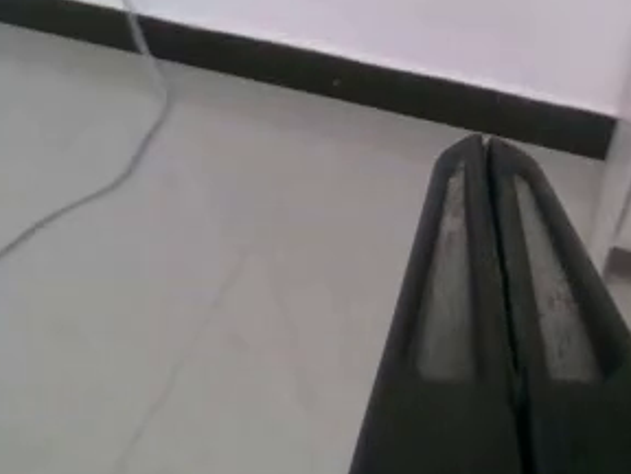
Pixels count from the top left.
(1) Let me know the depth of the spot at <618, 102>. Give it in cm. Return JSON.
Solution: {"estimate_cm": 74.2}
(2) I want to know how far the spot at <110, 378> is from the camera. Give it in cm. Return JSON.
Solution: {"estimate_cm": 69.7}
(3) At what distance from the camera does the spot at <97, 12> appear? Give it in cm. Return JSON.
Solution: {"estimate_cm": 93.7}
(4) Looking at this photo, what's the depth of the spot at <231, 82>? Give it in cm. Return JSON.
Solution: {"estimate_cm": 91.3}
